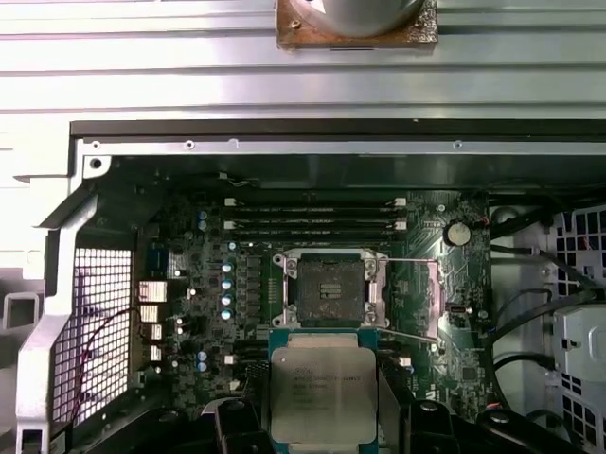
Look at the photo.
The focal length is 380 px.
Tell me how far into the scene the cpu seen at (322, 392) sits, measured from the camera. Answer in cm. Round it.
~15 centimeters
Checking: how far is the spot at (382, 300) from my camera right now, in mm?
~327 millimeters
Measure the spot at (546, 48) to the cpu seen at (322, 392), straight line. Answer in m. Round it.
~0.39 meters
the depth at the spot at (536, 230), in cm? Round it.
~35 centimeters
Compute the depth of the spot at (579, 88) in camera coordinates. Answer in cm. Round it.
~35 centimeters
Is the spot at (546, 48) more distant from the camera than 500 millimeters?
no
